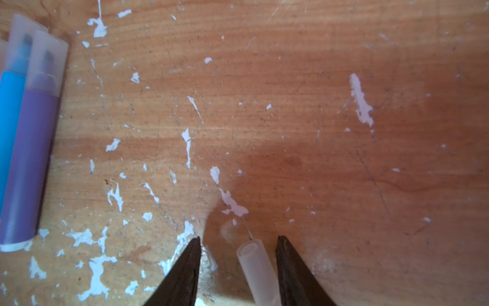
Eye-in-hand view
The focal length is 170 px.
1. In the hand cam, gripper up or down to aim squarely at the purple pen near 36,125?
Up.
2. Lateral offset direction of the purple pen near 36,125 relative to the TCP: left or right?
Left.
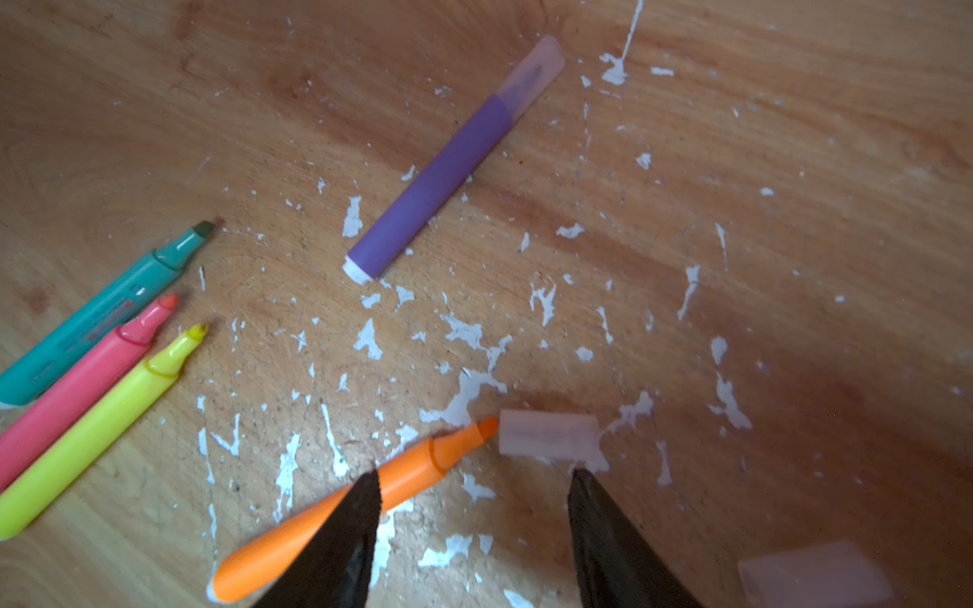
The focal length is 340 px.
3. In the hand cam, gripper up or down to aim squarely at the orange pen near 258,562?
Down.
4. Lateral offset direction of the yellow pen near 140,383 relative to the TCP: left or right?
Left.
